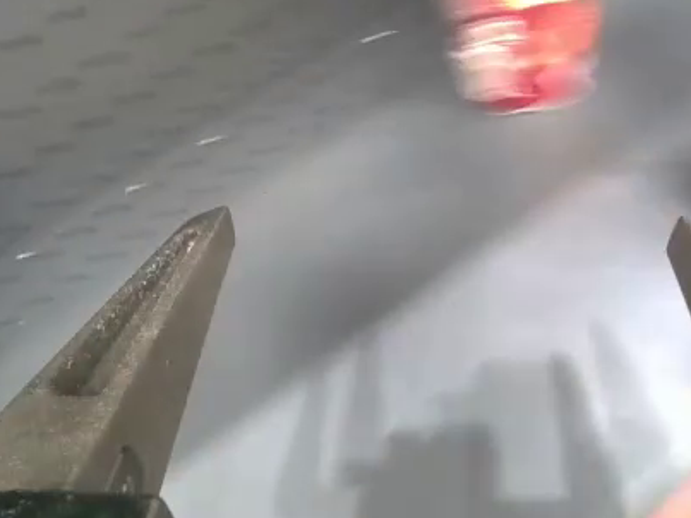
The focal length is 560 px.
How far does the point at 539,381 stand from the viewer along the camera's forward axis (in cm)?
23.9

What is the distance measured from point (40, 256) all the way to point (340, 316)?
0.19 metres

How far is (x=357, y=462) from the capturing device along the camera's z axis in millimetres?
245

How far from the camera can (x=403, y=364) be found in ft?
0.86

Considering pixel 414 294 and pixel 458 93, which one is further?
pixel 458 93

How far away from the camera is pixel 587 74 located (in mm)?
357

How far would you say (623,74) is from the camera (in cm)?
34.7

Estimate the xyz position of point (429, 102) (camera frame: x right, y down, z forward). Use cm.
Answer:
(5.8, -10.6, 37.7)

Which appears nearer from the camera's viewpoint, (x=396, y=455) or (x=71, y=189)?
(x=396, y=455)

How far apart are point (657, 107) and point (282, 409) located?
278 mm

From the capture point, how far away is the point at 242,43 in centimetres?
32.4

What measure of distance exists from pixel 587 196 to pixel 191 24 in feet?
0.76

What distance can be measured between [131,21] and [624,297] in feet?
0.92

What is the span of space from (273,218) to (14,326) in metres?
0.17

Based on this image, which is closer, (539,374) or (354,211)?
(539,374)

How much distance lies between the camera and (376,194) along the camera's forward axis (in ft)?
1.13

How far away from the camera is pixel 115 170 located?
13.29 inches

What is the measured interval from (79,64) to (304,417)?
0.21m

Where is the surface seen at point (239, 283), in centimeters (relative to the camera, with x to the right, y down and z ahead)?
(-6.0, 1.4, 33.2)

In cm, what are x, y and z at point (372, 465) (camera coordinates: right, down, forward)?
(1.2, 9.0, 24.2)

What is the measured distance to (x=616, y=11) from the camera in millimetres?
392
